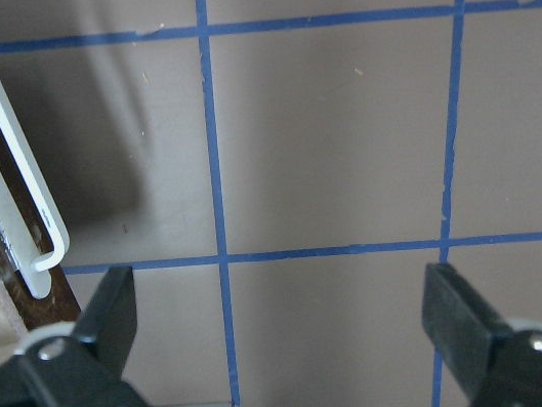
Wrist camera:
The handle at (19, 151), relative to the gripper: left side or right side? Left
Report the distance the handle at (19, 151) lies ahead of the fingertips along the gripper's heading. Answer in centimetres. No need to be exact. 16 cm
